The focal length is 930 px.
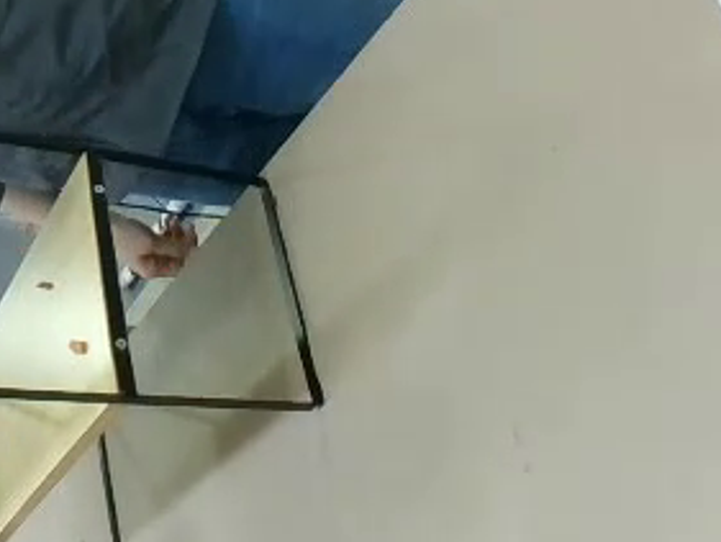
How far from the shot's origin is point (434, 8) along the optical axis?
608mm

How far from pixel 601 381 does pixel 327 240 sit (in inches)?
10.59

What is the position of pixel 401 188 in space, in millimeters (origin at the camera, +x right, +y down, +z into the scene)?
(28, -56, 620)

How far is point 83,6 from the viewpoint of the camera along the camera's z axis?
30.14 inches

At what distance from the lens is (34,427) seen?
69.2 centimetres

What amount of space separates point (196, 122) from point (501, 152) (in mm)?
466

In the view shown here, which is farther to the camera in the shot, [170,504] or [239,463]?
[170,504]

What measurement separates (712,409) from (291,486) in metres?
0.36

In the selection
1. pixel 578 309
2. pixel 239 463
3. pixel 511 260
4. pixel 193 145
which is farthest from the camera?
pixel 193 145

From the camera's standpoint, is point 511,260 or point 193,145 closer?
point 511,260

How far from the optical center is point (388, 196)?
2.062ft

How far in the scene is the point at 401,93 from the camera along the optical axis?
24.74 inches

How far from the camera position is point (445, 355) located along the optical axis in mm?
570

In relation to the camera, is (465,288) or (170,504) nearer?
(465,288)

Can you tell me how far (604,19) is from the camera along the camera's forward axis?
0.49 m

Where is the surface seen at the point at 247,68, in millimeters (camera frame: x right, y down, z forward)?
(-107, -199, 879)

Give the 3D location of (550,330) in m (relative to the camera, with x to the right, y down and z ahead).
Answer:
(0.106, 0.032, 0.504)

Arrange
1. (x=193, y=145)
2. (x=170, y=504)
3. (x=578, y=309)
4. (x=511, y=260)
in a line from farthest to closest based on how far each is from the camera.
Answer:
(x=193, y=145), (x=170, y=504), (x=511, y=260), (x=578, y=309)

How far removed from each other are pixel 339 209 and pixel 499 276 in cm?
17.1

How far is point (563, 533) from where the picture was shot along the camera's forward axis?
478 mm

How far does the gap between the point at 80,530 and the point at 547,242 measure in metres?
0.73

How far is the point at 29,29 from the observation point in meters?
0.75

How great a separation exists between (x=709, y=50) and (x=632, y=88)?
5.1 centimetres
